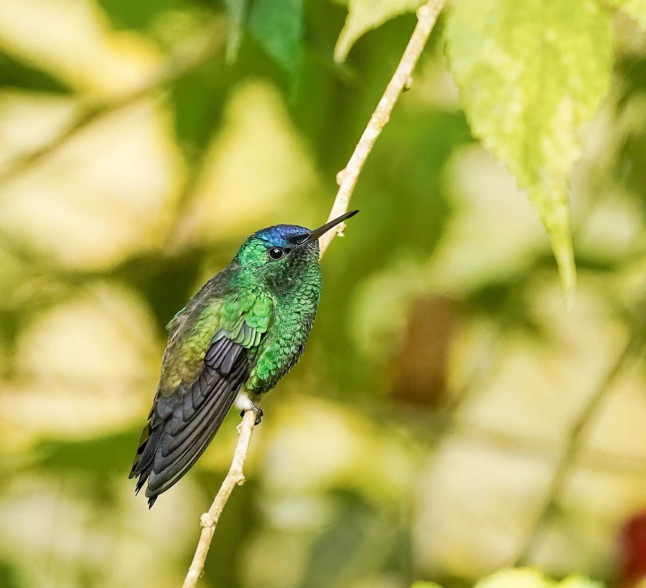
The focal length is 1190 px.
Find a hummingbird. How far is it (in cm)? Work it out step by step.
Position in the image: (229, 347)
Edge pixels: (136, 491), (356, 210)
Size in pixels = √((356 − 136)² + (491 − 210)²) = 357 px
True size ≈ 9.2 cm
Distance from the camera = focal length × true size / size in pixels = 1190 × 9.2 / 357 = 30.7 cm
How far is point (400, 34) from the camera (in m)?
0.428
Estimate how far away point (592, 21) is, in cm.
27.7
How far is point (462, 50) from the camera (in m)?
0.275
